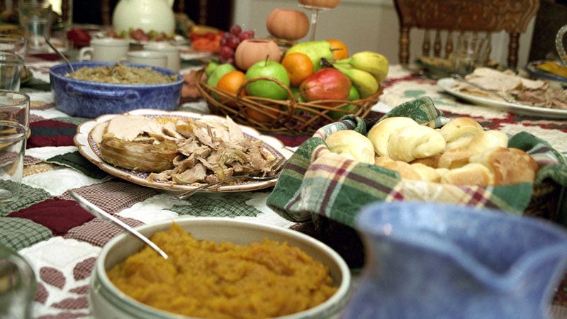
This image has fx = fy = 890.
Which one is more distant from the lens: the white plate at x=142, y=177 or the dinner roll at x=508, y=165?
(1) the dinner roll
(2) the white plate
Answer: 2
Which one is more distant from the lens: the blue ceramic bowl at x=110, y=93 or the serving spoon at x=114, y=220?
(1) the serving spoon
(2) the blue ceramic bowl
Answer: 2
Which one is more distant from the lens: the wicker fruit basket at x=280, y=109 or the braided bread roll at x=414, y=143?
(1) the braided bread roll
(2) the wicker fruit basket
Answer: 2
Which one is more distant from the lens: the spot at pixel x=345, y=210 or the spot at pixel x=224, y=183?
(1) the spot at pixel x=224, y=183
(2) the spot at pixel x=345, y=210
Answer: 1
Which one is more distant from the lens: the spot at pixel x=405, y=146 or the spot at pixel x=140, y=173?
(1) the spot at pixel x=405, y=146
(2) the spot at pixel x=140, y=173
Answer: 2
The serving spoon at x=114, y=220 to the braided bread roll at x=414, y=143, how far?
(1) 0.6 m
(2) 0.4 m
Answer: 2
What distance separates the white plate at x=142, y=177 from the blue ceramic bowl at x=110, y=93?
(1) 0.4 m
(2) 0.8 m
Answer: 1
